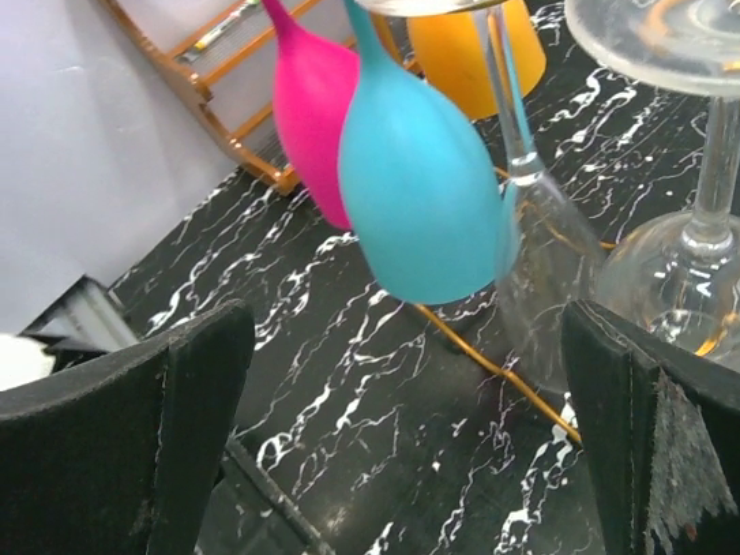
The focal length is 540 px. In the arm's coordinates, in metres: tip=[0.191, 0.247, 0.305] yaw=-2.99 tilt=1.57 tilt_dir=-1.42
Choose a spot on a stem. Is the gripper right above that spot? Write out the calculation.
Stem: pixel (706, 231)
Spot straight below the gripper: (571, 528)
Gap right in the picture: about 0.083 m
Gap up in the picture: about 0.016 m
Picture right, in the arm's axes = (cos(yaw), sin(yaw)) = (cos(-2.99), sin(-2.99)) = (-0.989, -0.151)
Picture up, in the arm's axes = (-sin(yaw), cos(yaw)) = (0.151, -0.989)
Move = gap right * picture right + gap up * picture up = 0.083 * (-0.989, -0.151) + 0.016 * (0.151, -0.989) = (-0.080, -0.028) m
New position = tip + move = (0.191, 0.247) + (-0.080, -0.028) = (0.111, 0.219) m
Length of the move = sqrt((-0.080)^2 + (-0.028)^2) = 0.085 m
Lined up (within 0.02 m)? 0.085 >= 0.02, so no
